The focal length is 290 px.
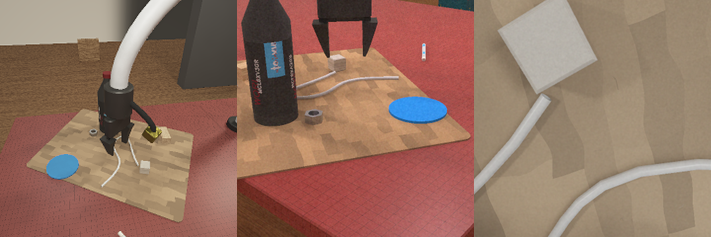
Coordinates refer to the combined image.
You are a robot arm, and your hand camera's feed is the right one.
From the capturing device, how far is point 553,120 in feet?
0.468

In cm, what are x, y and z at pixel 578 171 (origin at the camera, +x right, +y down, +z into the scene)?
(-0.7, 2.8, 15.2)

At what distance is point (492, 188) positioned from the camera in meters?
0.152

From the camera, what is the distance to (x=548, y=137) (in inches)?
5.71

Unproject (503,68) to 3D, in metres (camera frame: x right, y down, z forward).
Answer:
(-0.041, -0.023, 0.134)

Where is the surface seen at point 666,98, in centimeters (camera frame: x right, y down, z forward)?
(3.5, -0.9, 14.3)

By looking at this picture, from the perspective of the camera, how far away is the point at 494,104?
139mm

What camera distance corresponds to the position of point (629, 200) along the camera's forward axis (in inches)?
6.24

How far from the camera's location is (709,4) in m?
0.132

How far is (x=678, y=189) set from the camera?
15.8cm

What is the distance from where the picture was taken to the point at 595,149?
0.149m

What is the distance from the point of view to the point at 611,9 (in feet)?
0.426
